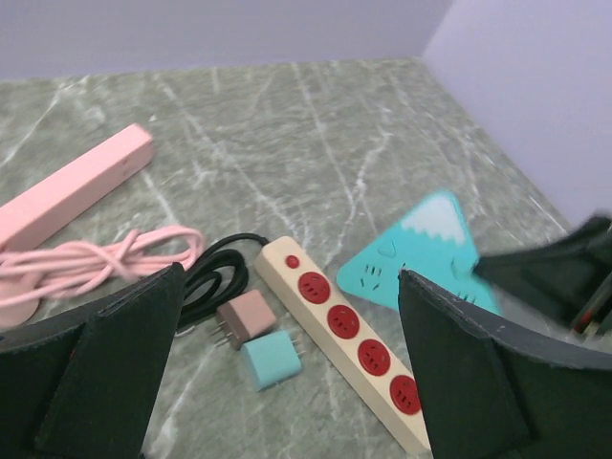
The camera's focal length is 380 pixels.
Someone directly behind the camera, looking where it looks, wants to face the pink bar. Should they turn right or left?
Left.
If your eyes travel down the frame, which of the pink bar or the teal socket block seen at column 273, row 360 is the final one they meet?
The teal socket block.
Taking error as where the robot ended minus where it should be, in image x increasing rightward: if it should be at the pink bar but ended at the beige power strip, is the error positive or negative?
Positive.
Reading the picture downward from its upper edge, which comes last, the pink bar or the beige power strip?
The beige power strip.
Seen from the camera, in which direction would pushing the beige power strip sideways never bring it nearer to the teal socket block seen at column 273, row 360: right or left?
Right.
